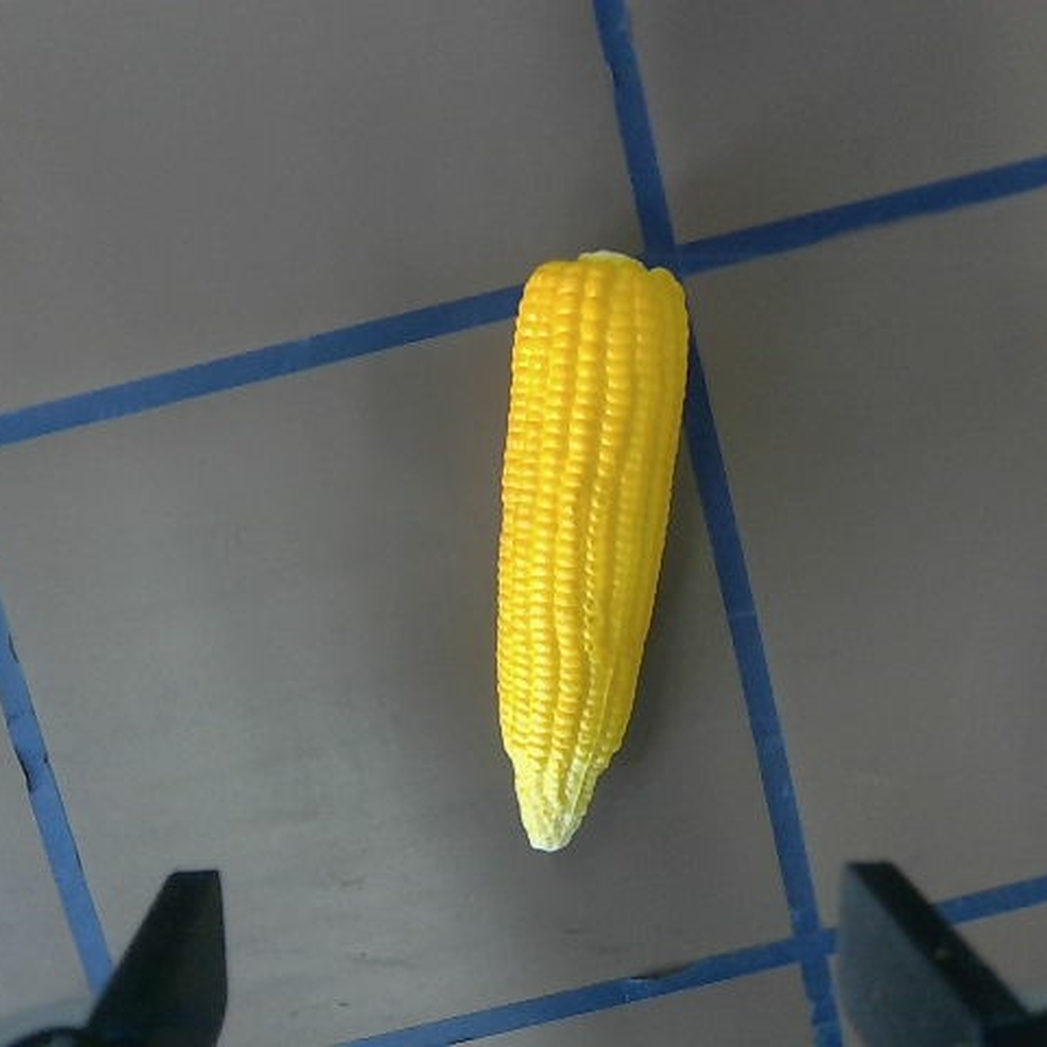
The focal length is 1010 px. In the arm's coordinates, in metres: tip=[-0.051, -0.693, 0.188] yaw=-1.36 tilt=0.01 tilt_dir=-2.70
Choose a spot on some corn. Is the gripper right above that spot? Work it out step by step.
Corn: pixel (600, 350)
Going straight down, the gripper lands at: (480, 639)
Offset right in the image ≈ 0.032 m
Offset up in the image ≈ 0.091 m
Image right, in the arm's axes = (cos(yaw), sin(yaw)) = (cos(-1.36), sin(-1.36)) = (0.209, -0.978)
Image up, in the arm's axes = (-sin(yaw), cos(yaw)) = (0.978, 0.209)
Move = offset right × image right + offset up × image up = 0.032 × (0.209, -0.978) + 0.091 × (0.978, 0.209) = (0.096, -0.012) m
Goal = tip + move = (-0.051, -0.693) + (0.096, -0.012) = (0.045, -0.705) m
Length of the move = √(0.096² + (-0.012)²) = 0.097 m
Lined up (within 0.02 m)? 0.097 ≥ 0.02, so no
